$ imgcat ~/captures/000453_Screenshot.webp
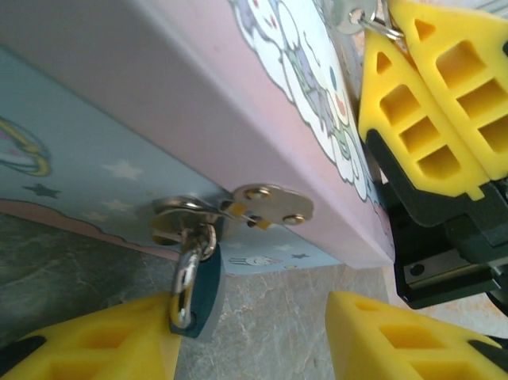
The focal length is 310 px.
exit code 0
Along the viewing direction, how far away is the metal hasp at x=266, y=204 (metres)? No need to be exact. 0.06 meters
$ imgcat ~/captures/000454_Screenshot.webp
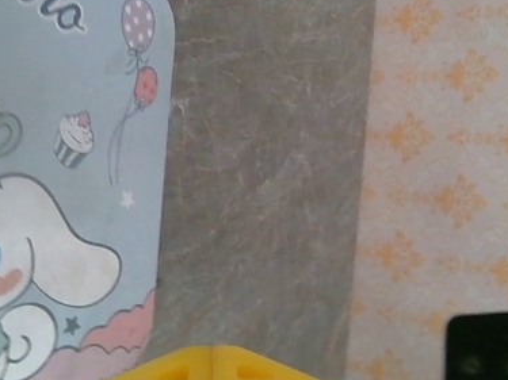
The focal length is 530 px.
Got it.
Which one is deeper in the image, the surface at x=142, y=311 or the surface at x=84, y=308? the surface at x=142, y=311
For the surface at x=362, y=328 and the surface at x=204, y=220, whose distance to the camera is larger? the surface at x=362, y=328
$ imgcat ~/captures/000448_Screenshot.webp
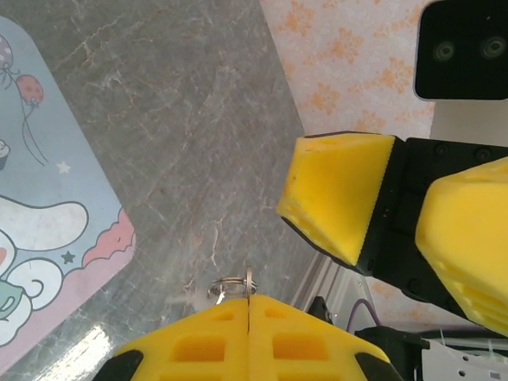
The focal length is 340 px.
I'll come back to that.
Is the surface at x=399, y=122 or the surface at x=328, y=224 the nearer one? the surface at x=328, y=224
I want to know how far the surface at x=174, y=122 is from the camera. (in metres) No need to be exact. 0.33 meters
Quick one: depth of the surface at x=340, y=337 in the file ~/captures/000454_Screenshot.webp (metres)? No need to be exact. 0.60 meters
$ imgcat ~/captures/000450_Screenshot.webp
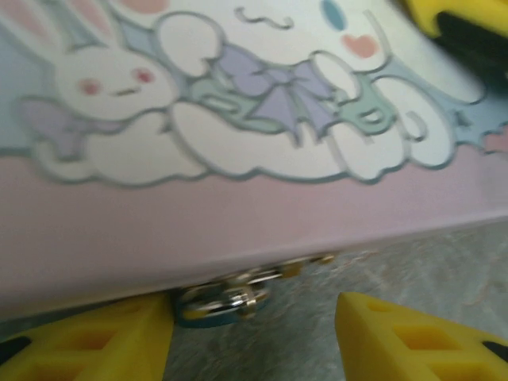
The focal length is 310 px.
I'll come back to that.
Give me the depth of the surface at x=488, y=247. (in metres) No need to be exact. 0.18 meters
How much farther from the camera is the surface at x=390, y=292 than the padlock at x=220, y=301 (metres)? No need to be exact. 0.05 meters
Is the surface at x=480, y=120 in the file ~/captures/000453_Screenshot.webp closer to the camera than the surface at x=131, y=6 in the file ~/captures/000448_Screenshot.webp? yes
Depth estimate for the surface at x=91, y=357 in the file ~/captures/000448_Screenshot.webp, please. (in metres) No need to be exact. 0.23 meters
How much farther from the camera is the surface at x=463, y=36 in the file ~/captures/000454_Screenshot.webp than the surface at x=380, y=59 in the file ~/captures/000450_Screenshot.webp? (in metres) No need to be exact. 0.56 meters
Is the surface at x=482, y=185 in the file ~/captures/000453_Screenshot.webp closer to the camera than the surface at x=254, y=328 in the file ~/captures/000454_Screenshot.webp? yes
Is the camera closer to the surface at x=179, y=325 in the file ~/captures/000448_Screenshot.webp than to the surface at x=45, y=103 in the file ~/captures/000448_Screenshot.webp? yes
